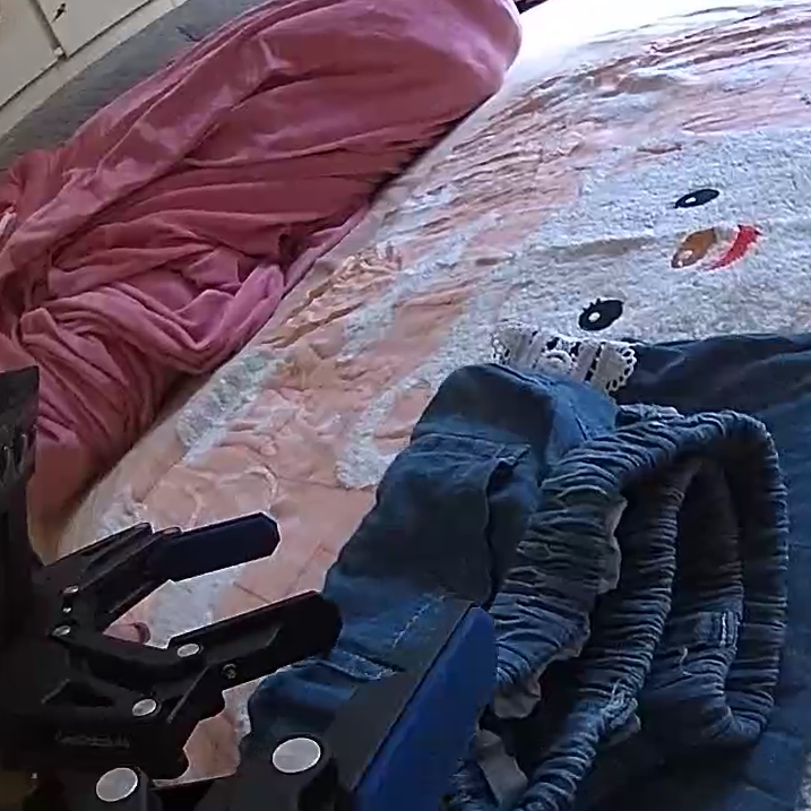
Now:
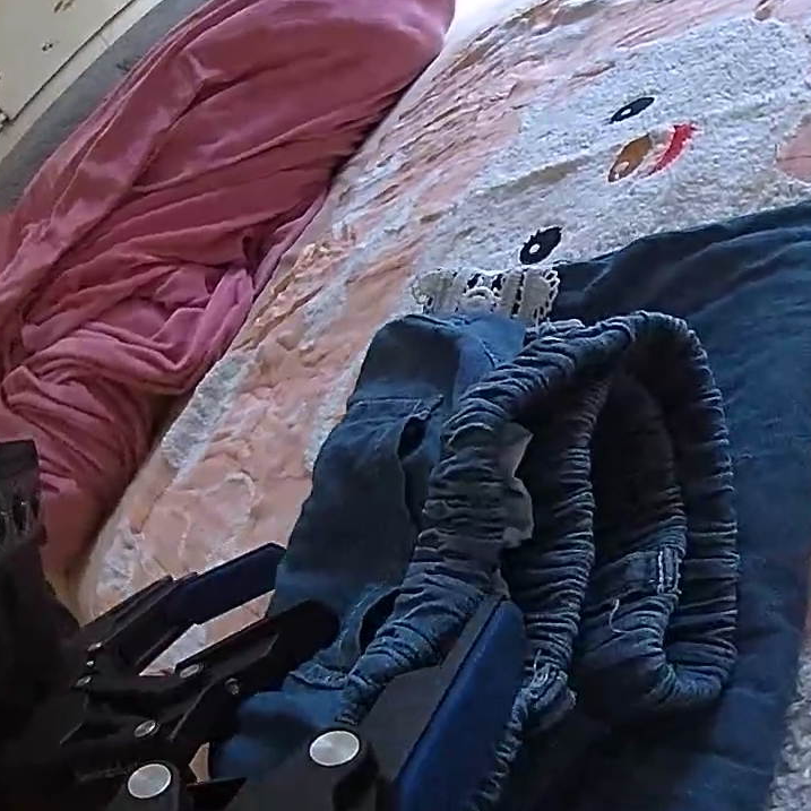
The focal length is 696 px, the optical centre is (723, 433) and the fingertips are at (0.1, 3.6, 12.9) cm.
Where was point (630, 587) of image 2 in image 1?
[697, 640]
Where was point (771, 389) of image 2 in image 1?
out of view
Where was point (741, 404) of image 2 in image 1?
[793, 499]
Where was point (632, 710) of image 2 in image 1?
[691, 740]
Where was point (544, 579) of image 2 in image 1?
[625, 622]
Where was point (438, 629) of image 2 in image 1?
[537, 653]
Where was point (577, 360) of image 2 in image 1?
[678, 445]
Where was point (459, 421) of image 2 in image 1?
[573, 480]
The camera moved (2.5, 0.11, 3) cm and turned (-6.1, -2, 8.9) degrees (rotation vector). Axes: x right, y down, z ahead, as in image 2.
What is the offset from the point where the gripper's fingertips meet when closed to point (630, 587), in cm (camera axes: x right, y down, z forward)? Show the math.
In image 1: (697, 640)
Lens distortion: small
With the camera's turn undone = (697, 640) rotated by (6.1, 2, -8.9) degrees = (747, 561)
Parallax in x = 747 − 630 = 117 px
Pixels from centre = 747 − 723 = 24 px
Depth = (focal length × move right − pixels from centre × move ahead) ÷ parallax = (696 × 2.5 − 24 × 3) ÷ 117 = (1740 − 72) ÷ 117 = 1668 ÷ 117 = 14.3 cm
Right of the camera = (x − centre x) × depth ÷ focal length = (630 − 723) × 14.3 ÷ 696 = -1.9 cm
Down from the camera = (y − centre y) × depth ÷ focal length = (587 − 433) × 14.3 ÷ 696 = 3.2 cm
From the fingertips = (right, down, depth) − fingertips = (-1.9, 3.2, 14.3) − (0.1, 3.6, 12.9) = (-2.0, -0.4, 1.4) cm
Between the fingers? maybe
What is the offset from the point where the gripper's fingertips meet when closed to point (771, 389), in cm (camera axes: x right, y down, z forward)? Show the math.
In image 1: out of view, so can't triangulate
Estimated depth ≈ 17.2 cm
Right of the camera = (x − centre x) × depth ÷ focal length = (771 − 723) × 17.2 ÷ 696 = 1.2 cm
Down from the camera = (y − centre y) × depth ÷ focal length = (389 − 433) × 17.2 ÷ 696 = -1.1 cm
From the fingertips = (right, down, depth) − fingertips = (1.2, -1.1, 17.2) − (0.1, 3.6, 12.9) = (1.1, -4.7, 4.3) cm
Between the fingers? no
